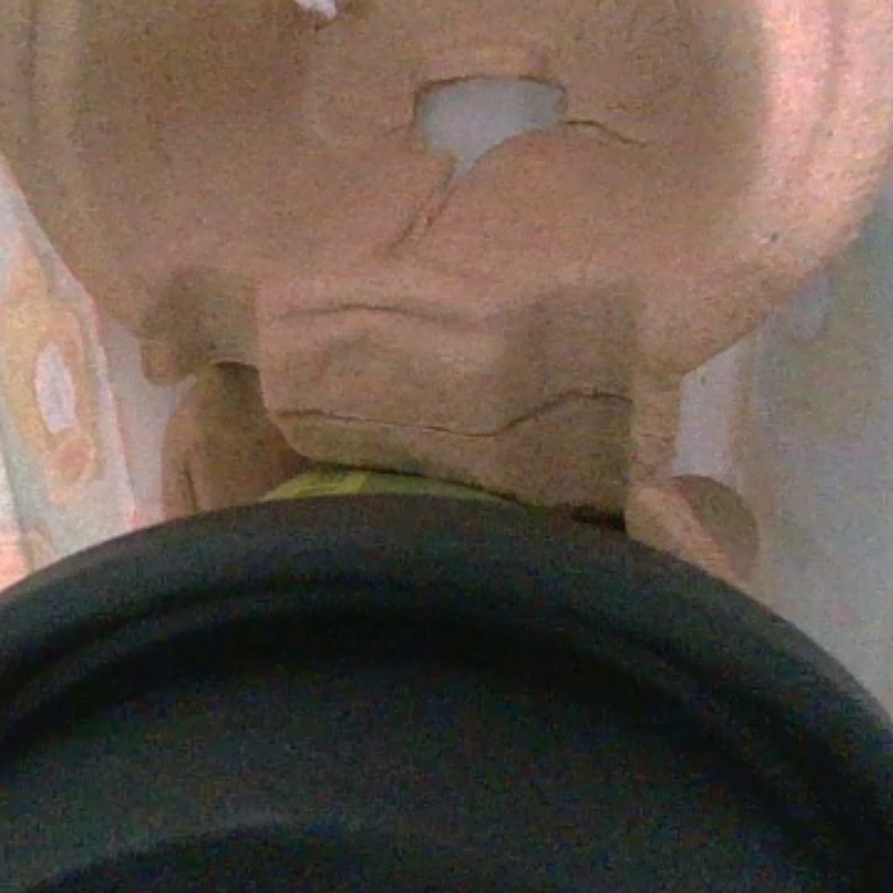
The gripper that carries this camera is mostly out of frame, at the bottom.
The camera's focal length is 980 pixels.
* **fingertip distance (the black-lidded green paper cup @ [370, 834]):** 0.049 meters.
